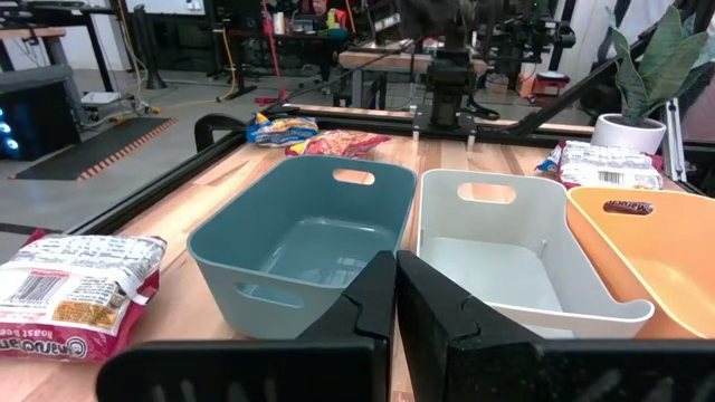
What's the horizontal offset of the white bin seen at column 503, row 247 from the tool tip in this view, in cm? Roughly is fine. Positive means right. 15
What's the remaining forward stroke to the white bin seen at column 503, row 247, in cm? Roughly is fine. 26
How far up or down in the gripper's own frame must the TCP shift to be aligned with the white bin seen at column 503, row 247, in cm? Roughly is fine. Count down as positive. 12
